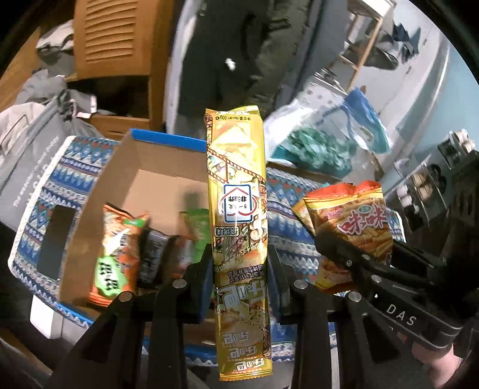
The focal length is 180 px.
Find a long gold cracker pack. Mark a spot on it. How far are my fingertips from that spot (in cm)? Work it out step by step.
Where the fingertips would meet: at (238, 249), depth ≈ 13.1 cm
Long gold cracker pack: at (235, 138), depth ≈ 12.1 cm
Ahead = object depth − fingertip depth = 12.1 − 13.1 = -1.0 cm
Right of the fingertips ≈ -0.2 cm
Down from the fingertips ≈ -7.8 cm
Straight-line distance = √(ahead² + right² + down²) = √((-1.0)² + (-0.2)² + (-7.8)²) = 7.9 cm
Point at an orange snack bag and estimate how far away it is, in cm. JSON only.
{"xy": [350, 211], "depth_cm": 13.2}
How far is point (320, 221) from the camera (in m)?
0.142
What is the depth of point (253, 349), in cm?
9.3
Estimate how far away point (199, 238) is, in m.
0.212
